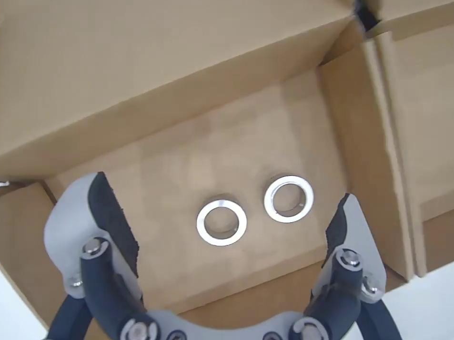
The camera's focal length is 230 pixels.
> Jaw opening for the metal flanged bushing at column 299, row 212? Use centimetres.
roughly 5.1 centimeters
